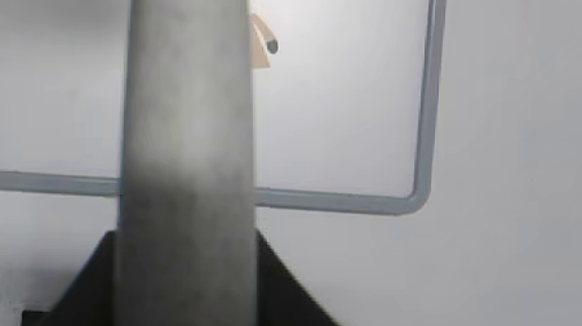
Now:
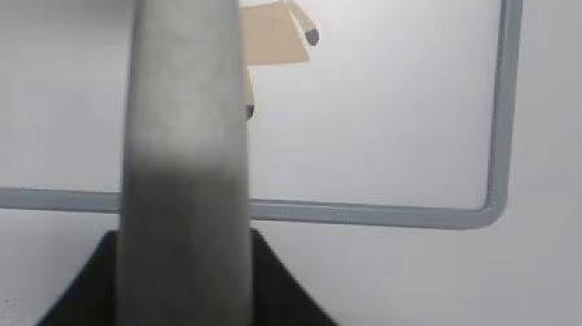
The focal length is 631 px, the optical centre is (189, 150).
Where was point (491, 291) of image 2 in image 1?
[417, 265]
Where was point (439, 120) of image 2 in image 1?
[376, 119]
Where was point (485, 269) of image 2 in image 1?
[413, 246]
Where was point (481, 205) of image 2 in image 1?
[408, 194]
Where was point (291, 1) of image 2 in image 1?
[255, 15]
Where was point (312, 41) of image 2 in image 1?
[272, 50]
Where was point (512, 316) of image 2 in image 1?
[435, 286]
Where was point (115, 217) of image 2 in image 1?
[98, 200]
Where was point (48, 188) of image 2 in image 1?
[39, 173]
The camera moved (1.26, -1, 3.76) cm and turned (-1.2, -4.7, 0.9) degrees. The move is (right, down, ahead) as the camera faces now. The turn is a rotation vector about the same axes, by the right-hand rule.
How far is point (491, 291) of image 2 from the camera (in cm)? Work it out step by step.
Match in image 1: (417, 265)
Lens distortion: small
Corrected for the turn = (417, 265) rotated by (1.2, 4.7, -0.9) degrees = (478, 251)
Shift in y = 251 - 291 = -40 px
Pixels from centre = 251 - 150 = 101 px
Depth = (focal length * move down - pixels from centre * move ahead) / shift = (631 * (-1) - 101 * 3.76) / (-40) = (-631 - 379.76) / (-40) = -1010.76 / (-40) = 25.3 cm
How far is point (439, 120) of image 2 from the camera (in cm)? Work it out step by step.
Match in image 1: (376, 119)
Lens distortion: small
Corrected for the turn = (376, 119) rotated by (1.2, 4.7, -0.9) degrees = (433, 101)
Shift in y = 101 - 120 = -19 px
Pixels from centre = 101 - 150 = -49 px
Depth = (focal length * move down - pixels from centre * move ahead) / shift = (631 * (-1) - (-49) * 3.76) / (-19) = (-631 - (-184.24)) / (-19) = -446.76 / (-19) = 23.5 cm
